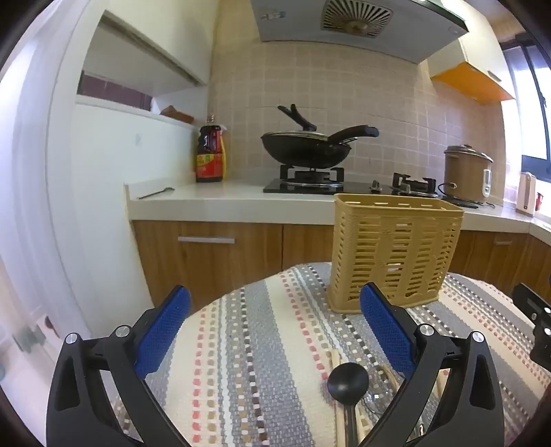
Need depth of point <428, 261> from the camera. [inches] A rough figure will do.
9 in

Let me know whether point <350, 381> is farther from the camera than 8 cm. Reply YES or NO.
YES

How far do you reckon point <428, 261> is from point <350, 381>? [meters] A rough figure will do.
0.18 m

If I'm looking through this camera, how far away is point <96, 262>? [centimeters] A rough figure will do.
34 cm

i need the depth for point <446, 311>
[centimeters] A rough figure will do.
22 cm

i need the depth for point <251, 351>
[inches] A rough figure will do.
8 in

